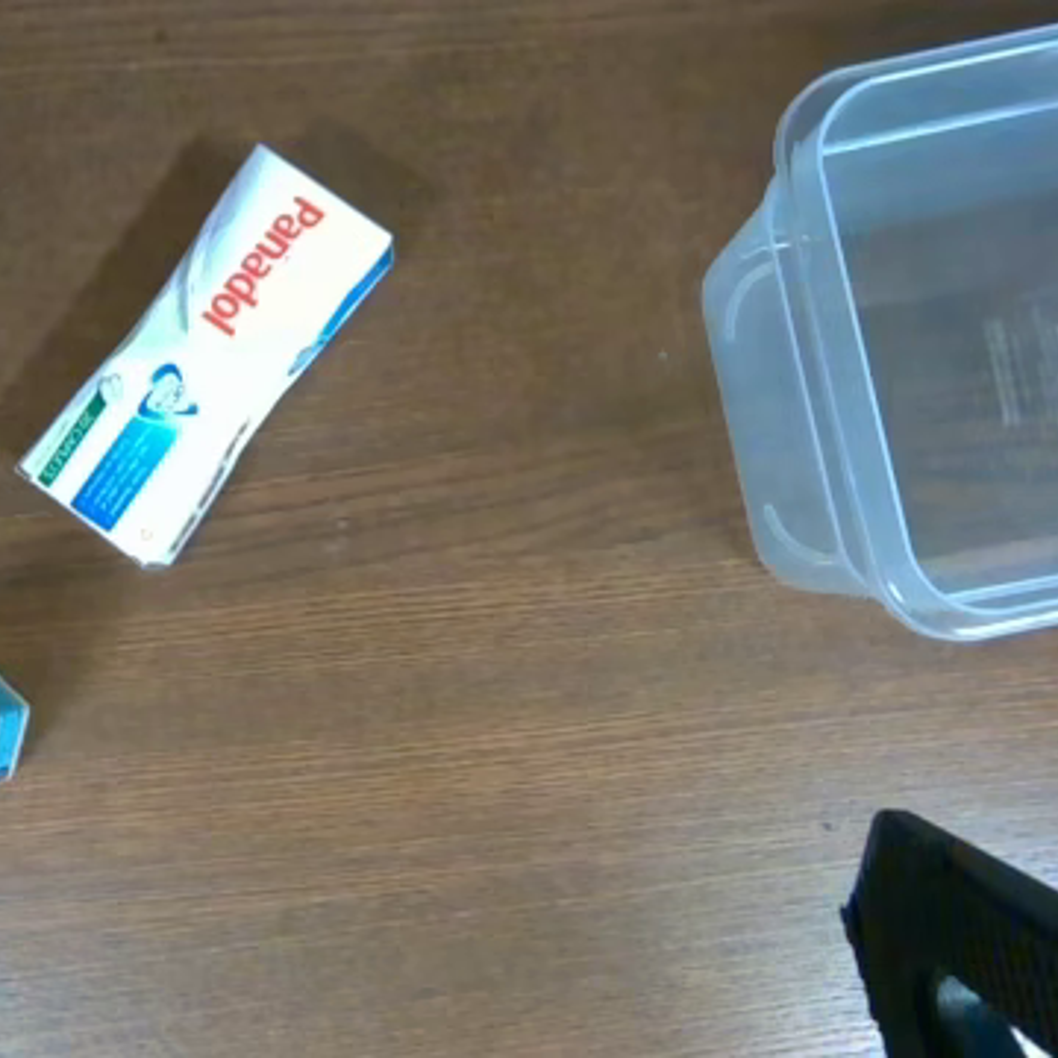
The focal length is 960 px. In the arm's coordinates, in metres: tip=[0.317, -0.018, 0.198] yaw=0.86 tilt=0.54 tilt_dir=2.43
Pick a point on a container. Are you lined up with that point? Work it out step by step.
Container: at (1024, 289)
Where the gripper would land: (397, 696)
Gap right in the image ~ 0.206 m
Gap up in the image ~ 0.135 m
Image right, in the arm's axes = (cos(yaw), sin(yaw)) = (cos(0.86), sin(0.86)) = (0.652, 0.758)
Image up, in the arm's axes = (-sin(yaw), cos(yaw)) = (-0.758, 0.652)
Move = gap right * image right + gap up * image up = 0.206 * (0.652, 0.758) + 0.135 * (-0.758, 0.652) = (0.032, 0.244) m
Target = tip + move = (0.317, -0.018) + (0.032, 0.244) = (0.349, 0.226) m
Length of the move = sqrt(0.032**2 + 0.244**2) = 0.246 m
Lined up (within 0.02 m)? 0.246 >= 0.02, so no
